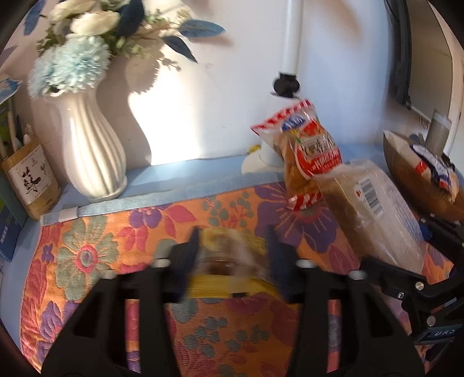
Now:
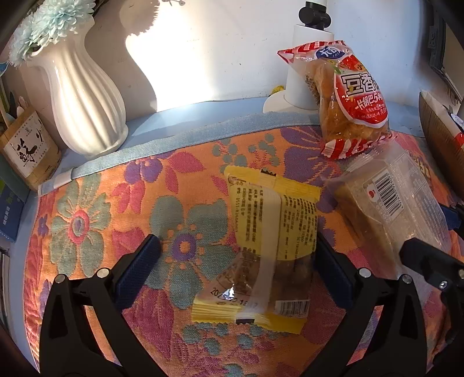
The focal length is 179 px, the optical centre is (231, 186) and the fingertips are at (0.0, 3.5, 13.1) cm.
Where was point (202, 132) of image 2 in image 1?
[193, 190]
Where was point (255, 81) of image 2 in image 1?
[236, 142]
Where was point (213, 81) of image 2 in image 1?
[200, 142]
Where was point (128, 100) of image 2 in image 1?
[127, 152]
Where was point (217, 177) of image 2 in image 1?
[206, 226]
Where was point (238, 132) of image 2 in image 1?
[221, 191]
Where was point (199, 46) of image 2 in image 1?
[190, 111]
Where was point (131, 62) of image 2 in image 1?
[131, 118]
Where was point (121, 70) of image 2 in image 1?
[123, 123]
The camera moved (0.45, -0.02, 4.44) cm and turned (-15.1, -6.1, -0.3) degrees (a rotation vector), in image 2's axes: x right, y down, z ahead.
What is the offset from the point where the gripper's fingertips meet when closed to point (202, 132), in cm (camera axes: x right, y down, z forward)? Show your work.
Same point in image 1: (193, 190)
Lens distortion: small
Corrected for the turn = (193, 190) rotated by (15.1, 6.1, 0.3) degrees = (212, 142)
Disparity in x = 212 − 202 = 10 px
Pixels from centre = 212 − 231 = -19 px
Depth = (focal length × move right − pixels from centre × move ahead) ÷ disparity = (179 × 0.45 − (-19) × 4.44) ÷ 10 = (80.55 − (-84.36)) ÷ 10 = 164.91 ÷ 10 = 16.5 cm
Right of the camera ≈ -2.8 cm
Down from the camera ≈ -5.1 cm
From the fingertips = (right, down, depth) − fingertips = (-2.8, -5.1, 16.5) − (0.0, 3.5, 13.1) = (-2.8, -8.6, 3.4) cm
Is that point where the fingertips would close? no
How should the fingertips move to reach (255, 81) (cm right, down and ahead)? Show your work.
Same point in image 1: (236, 142)
Lens distortion: too large to triangulate
Estimated depth ≈ 22.9 cm
Right of the camera ≈ 3.6 cm
Down from the camera ≈ -15.4 cm
From the fingertips = (right, down, depth) − fingertips = (3.6, -15.4, 22.9) − (0.0, 3.5, 13.1) = (3.6, -18.9, 9.8) cm
Is that point where the fingertips would close? no
